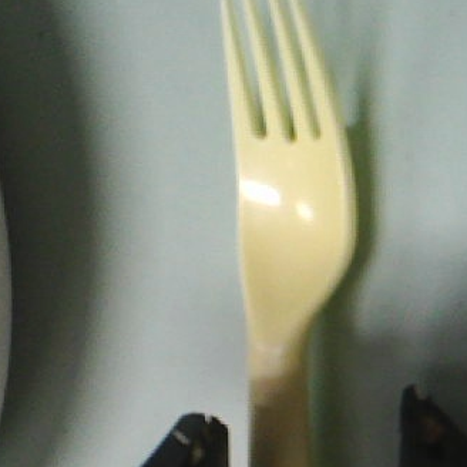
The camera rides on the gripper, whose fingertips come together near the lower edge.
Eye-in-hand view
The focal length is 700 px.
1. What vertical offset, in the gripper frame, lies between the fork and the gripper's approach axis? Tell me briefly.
Just 4.5 cm up.
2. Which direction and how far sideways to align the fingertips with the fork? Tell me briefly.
It's 0.4 cm left.
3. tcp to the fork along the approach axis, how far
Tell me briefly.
Estimated 2.6 cm.
